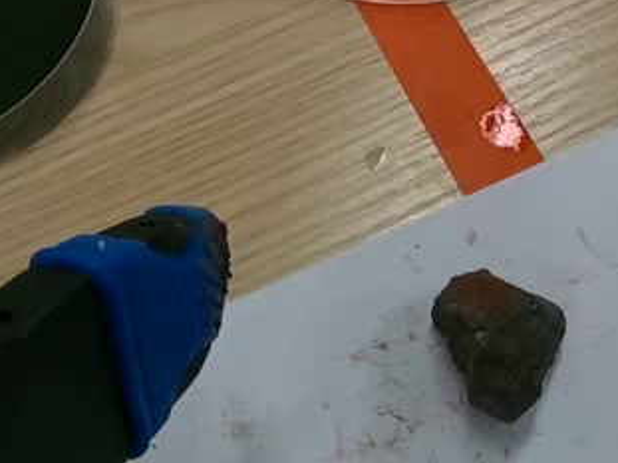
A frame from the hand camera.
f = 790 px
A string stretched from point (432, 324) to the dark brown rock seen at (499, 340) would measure 2.2 centimetres.
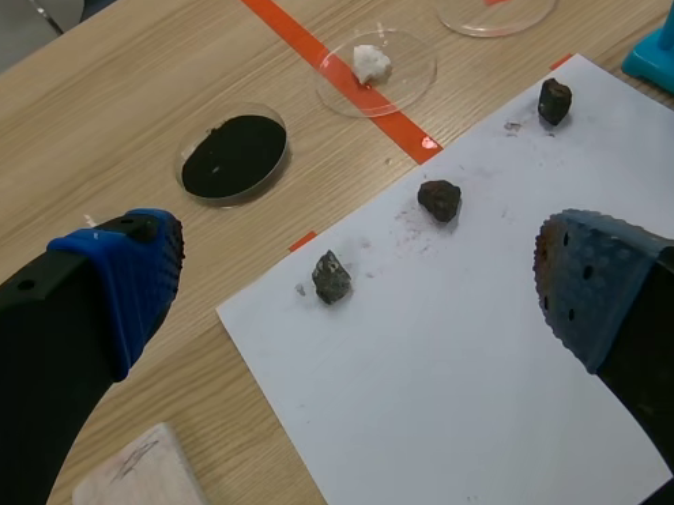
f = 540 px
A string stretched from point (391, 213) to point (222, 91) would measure 19.2 centimetres.
